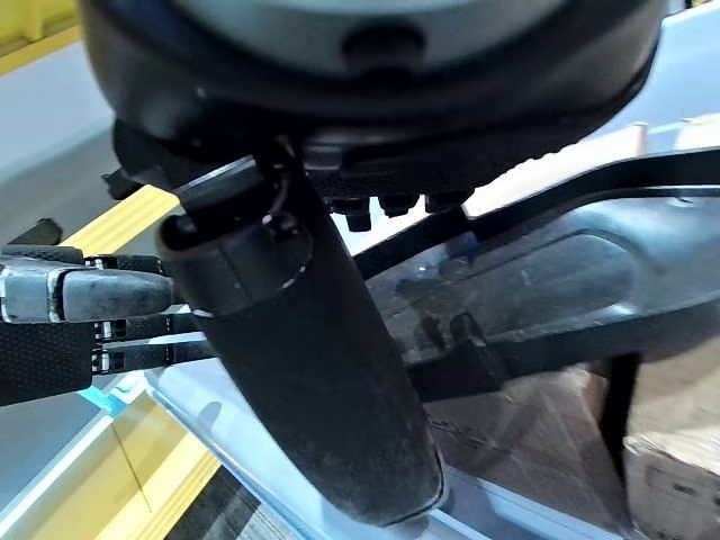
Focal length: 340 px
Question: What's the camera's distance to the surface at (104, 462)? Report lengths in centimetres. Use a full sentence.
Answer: Relative to the camera, the surface at (104, 462) sits at a depth of 71.9 cm.

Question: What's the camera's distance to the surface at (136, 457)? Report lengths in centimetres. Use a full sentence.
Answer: Relative to the camera, the surface at (136, 457) sits at a depth of 67.6 cm.

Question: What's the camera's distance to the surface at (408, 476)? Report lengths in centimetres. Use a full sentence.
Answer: Relative to the camera, the surface at (408, 476) sits at a depth of 8.3 cm.

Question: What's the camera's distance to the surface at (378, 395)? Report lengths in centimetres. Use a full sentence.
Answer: Relative to the camera, the surface at (378, 395) sits at a depth of 7.1 cm.

